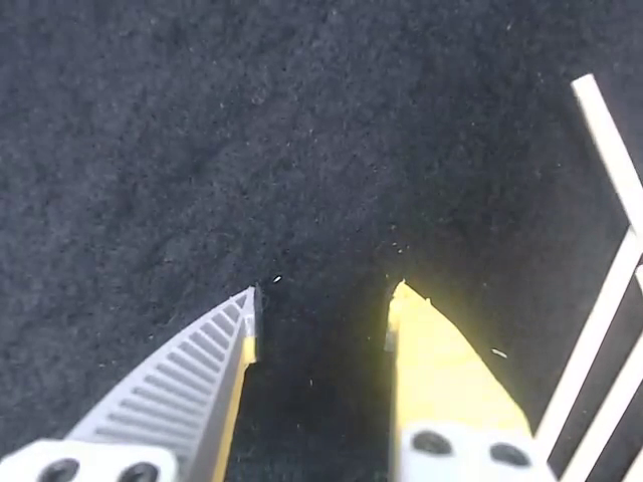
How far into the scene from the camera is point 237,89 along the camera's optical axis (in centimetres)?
11.5

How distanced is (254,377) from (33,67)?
3.69 inches

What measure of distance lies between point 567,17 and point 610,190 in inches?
1.98

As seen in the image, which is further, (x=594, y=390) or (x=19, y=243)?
(x=594, y=390)

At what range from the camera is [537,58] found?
0.413 feet

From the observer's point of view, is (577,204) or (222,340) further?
(577,204)

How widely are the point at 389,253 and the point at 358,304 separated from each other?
0.65 inches

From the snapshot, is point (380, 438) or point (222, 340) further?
point (380, 438)

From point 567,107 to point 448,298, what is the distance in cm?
6.3

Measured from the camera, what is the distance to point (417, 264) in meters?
0.127

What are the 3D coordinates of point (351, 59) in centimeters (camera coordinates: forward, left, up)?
(11.8, -1.1, 4.5)

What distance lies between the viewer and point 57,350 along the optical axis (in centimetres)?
11.6

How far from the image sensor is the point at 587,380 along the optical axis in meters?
0.140

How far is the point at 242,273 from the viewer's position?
12.0 centimetres

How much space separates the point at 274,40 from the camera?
11.5cm

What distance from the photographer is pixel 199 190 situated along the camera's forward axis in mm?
116

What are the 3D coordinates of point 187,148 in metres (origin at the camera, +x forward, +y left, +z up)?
(0.114, 0.031, 0.022)

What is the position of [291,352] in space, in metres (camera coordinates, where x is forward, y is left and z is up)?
(0.125, 0.005, -0.032)

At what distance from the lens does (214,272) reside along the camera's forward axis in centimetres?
11.9

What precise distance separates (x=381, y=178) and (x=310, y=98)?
2.8 centimetres
